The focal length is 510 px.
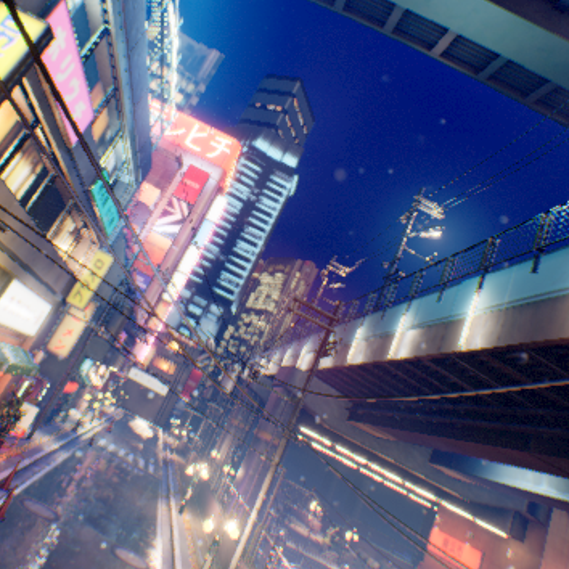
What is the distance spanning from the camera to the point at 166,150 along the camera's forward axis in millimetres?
55031

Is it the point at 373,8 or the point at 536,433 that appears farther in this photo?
the point at 373,8

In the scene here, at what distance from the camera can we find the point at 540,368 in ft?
50.3

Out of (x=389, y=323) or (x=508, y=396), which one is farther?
(x=389, y=323)

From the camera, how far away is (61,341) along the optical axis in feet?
91.3

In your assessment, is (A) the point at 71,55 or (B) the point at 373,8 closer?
(A) the point at 71,55

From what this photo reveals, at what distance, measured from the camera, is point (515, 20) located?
2027 centimetres

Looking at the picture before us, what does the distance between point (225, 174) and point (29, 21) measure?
53199mm

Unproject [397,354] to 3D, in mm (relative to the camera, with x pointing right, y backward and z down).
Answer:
(4136, -20567, 2399)

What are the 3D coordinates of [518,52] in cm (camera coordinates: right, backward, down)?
(993, -2168, -1008)

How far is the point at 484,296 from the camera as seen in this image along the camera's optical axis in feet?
53.1

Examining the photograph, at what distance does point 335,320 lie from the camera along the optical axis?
19194 millimetres

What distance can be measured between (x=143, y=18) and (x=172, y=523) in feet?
66.3

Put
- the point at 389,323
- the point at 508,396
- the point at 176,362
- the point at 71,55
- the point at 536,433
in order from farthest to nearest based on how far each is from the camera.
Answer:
the point at 176,362 > the point at 389,323 > the point at 508,396 > the point at 536,433 > the point at 71,55

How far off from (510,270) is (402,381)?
10.1m

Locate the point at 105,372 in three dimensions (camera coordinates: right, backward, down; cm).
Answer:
(-1552, -4443, 711)

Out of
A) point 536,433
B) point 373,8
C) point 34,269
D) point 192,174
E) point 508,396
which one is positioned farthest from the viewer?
point 192,174

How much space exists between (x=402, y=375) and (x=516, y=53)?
571 inches

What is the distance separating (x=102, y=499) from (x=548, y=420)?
16642mm

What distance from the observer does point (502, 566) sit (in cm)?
3669

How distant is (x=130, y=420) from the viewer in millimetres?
61671

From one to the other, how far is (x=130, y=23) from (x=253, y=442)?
27.4 m

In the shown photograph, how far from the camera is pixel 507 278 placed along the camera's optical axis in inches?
607
